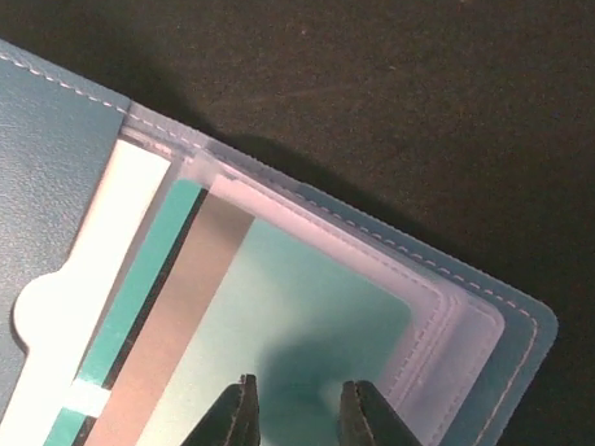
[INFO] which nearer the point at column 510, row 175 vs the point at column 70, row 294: the point at column 510, row 175
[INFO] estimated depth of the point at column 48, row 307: 126 mm
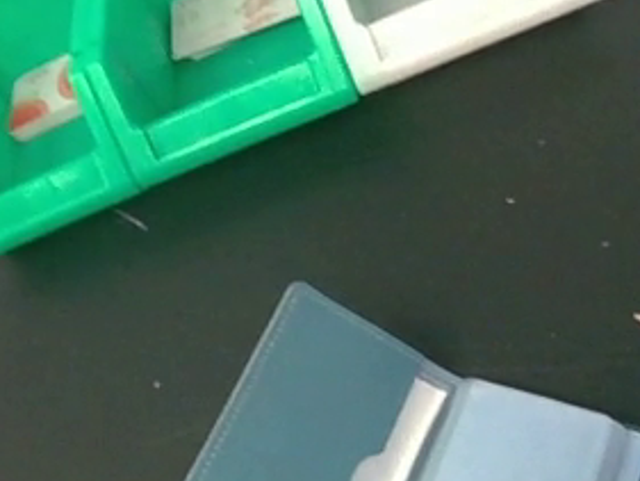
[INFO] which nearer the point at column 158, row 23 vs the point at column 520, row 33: the point at column 520, row 33
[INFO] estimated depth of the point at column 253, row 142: 445 mm
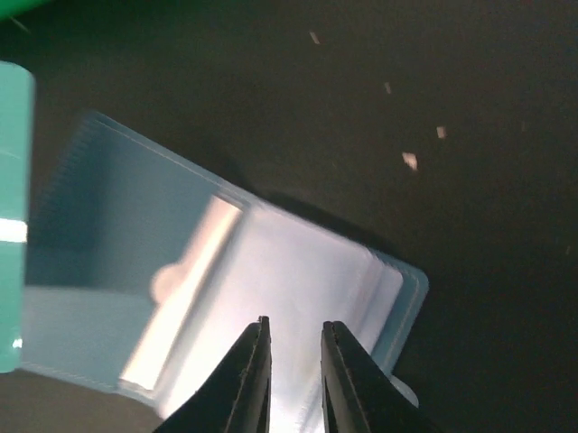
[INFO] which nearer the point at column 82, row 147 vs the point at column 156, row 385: the point at column 156, row 385
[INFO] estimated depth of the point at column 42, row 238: 189 mm
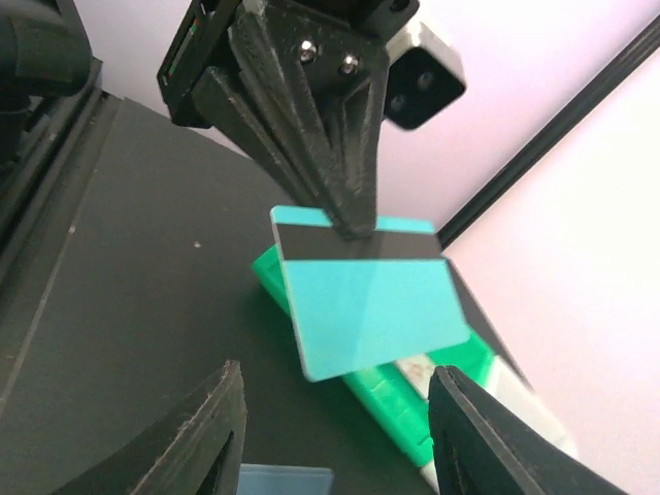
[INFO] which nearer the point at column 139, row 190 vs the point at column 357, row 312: the point at column 357, row 312
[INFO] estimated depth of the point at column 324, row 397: 364 mm
